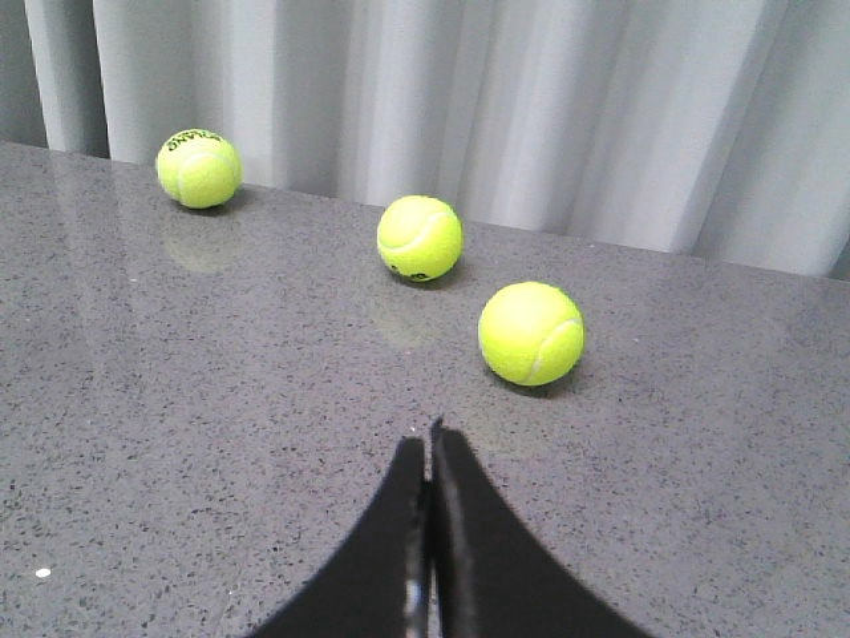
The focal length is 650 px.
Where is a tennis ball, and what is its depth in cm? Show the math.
Location: (199, 166)
Opposite edges: (178, 199), (220, 136)
Size in the image = sqrt((220 - 178)**2 + (199 - 136)**2) = 76 px
Real size ~ 6.4 cm
Distance = focal length * real size / size in the image = 650 * 6.4 / 76 = 54.7 cm
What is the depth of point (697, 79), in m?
0.572
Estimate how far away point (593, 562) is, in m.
0.319
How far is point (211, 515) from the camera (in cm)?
31.2
